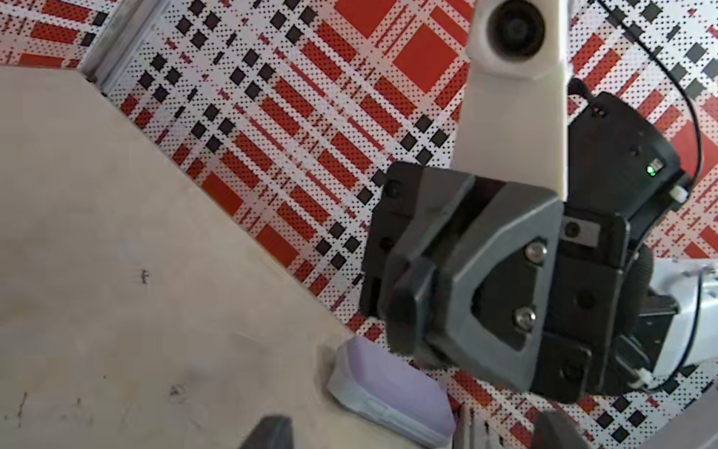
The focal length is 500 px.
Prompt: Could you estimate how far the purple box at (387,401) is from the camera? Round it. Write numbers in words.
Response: Fifty-nine centimetres.

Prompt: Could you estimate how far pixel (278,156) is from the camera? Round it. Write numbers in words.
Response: Seventy-eight centimetres.

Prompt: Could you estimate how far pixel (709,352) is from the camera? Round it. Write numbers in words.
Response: Thirty-two centimetres.

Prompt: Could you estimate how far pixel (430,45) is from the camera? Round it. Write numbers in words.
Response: Sixty-nine centimetres.

